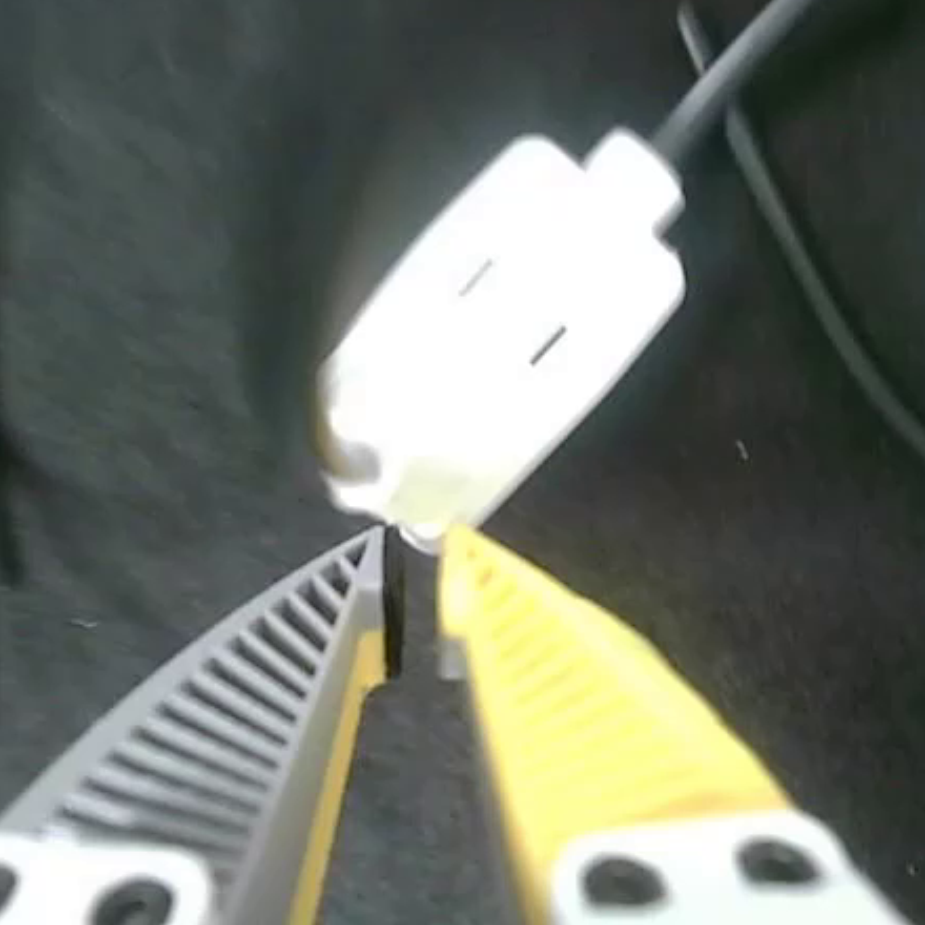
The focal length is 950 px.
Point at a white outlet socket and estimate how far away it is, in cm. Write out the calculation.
Location: (509, 341)
Opposite edges: (408, 248), (589, 411)
Span in pixels = sqrt((589 - 408)**2 + (411 - 248)**2) = 244 px
Physical span ~ 3.1 cm
Distance = focal length * physical span / span in pixels = 950 * 3.1 / 244 = 12.1 cm
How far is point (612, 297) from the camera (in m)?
0.117
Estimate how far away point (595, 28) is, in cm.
12.9
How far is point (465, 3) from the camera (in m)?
0.130
